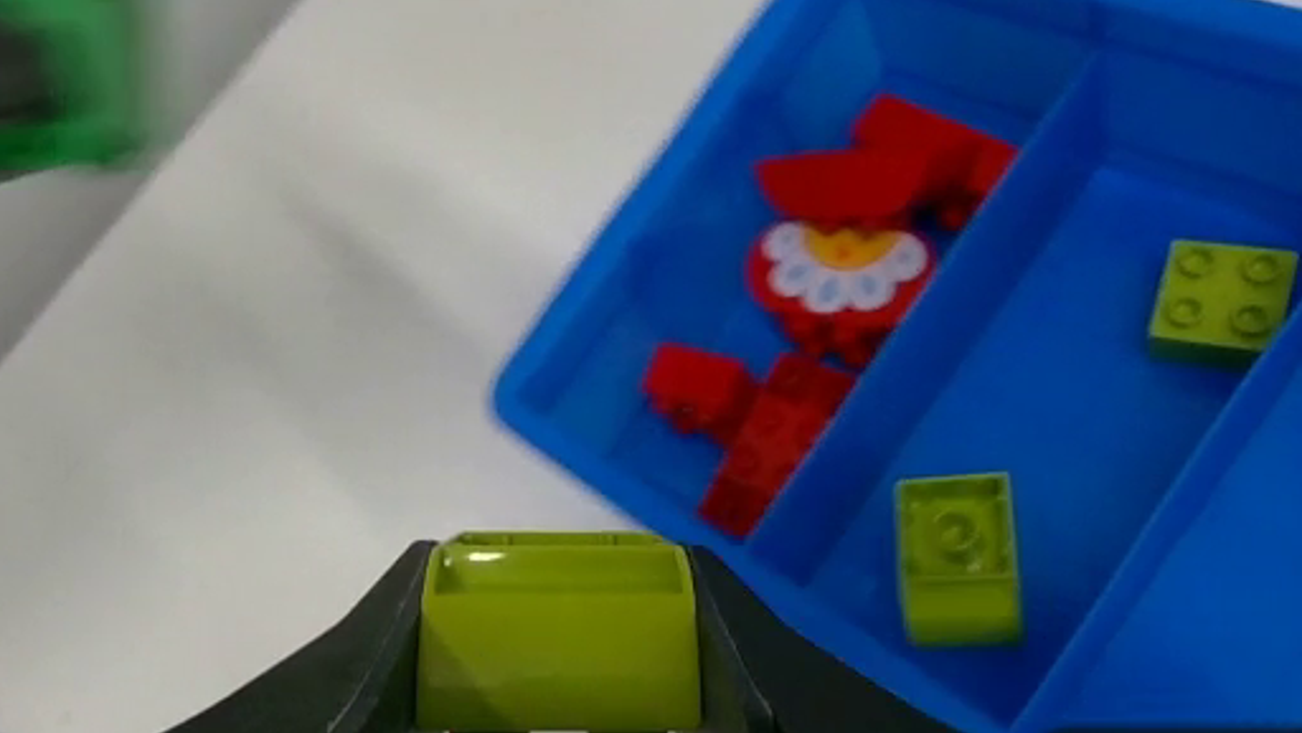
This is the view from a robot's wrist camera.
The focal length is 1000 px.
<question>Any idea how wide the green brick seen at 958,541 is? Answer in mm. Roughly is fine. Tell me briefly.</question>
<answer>The green brick seen at 958,541 measures 32 millimeters across.</answer>
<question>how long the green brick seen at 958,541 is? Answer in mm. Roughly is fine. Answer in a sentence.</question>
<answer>The maximum extent of the green brick seen at 958,541 is roughly 49 millimeters.</answer>
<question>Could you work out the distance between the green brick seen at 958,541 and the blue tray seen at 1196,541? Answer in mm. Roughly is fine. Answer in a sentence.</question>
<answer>distance from the green brick seen at 958,541 to the blue tray seen at 1196,541 is roughly 65 millimeters</answer>
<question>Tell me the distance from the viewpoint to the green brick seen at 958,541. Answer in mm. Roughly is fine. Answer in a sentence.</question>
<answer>Relative to the camera, the green brick seen at 958,541 sits at a depth of 292 millimeters.</answer>
